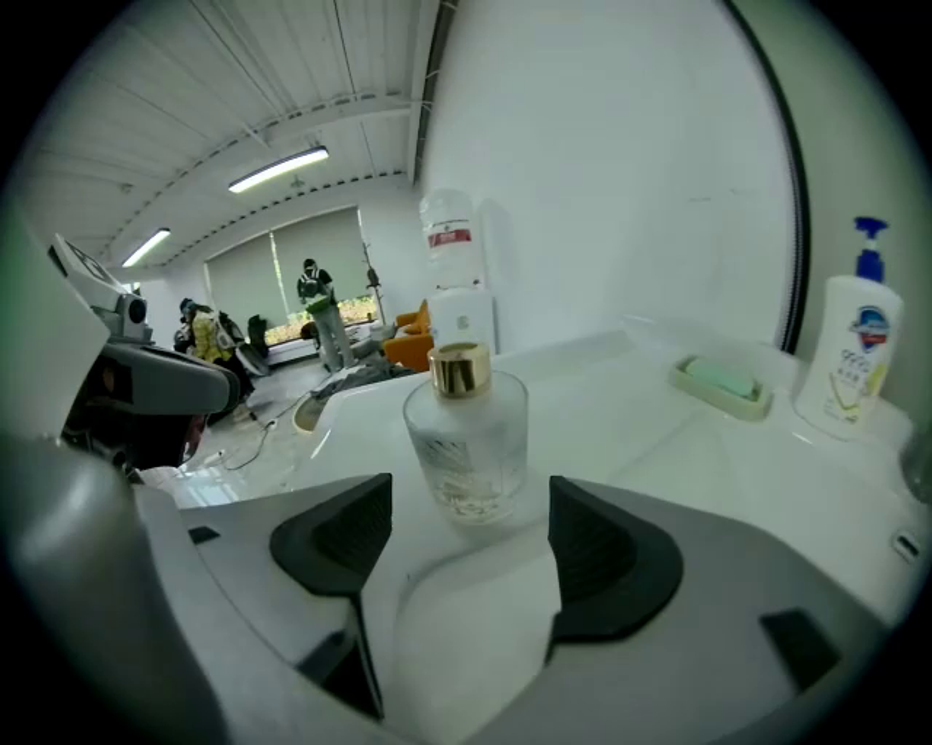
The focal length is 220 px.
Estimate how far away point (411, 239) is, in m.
3.368
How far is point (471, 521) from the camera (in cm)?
12.6
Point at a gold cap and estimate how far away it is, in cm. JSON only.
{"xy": [460, 368], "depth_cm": 10.8}
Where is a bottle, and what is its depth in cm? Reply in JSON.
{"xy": [468, 418], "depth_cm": 10.4}
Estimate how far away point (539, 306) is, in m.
0.700
